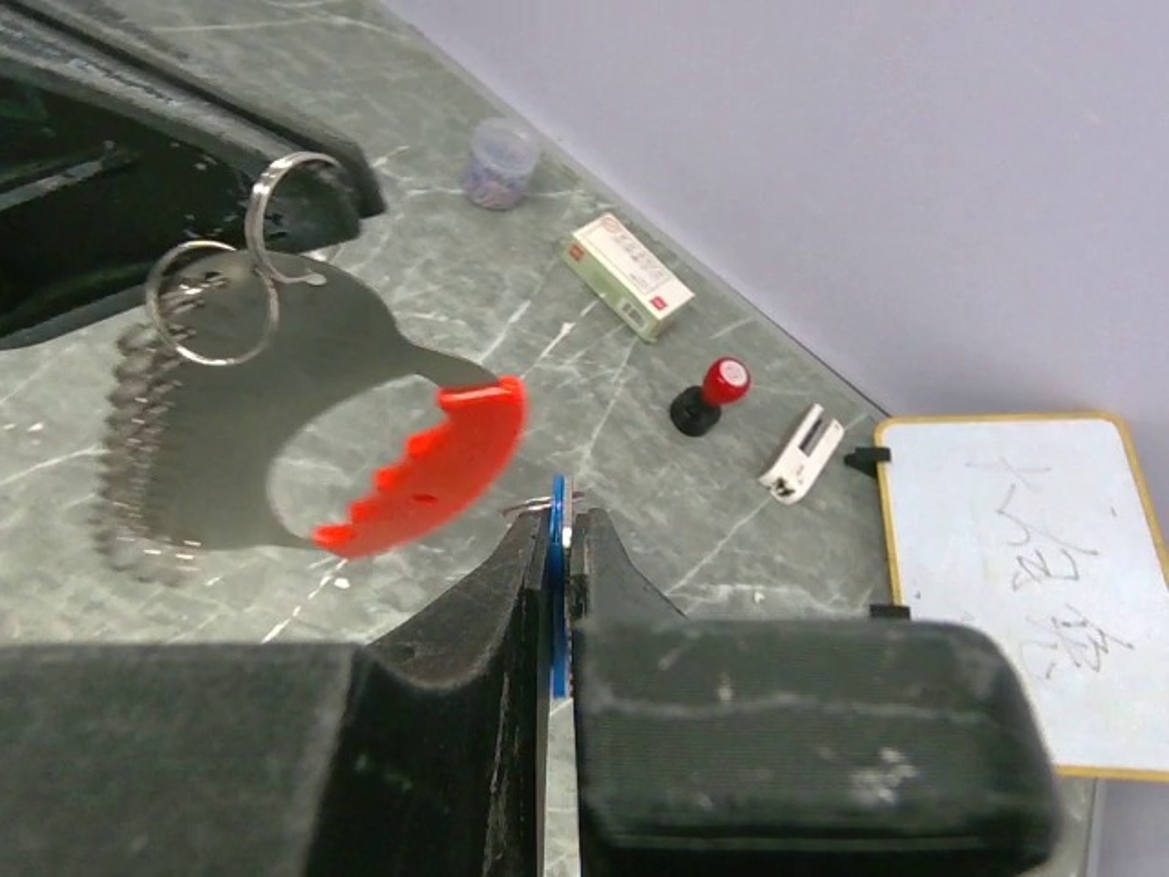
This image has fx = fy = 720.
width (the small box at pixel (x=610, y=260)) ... 6 cm
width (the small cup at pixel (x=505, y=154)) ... 6 cm
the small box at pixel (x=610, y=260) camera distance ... 63 cm
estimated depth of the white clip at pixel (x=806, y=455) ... 62 cm
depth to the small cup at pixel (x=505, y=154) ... 62 cm
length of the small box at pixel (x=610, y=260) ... 12 cm
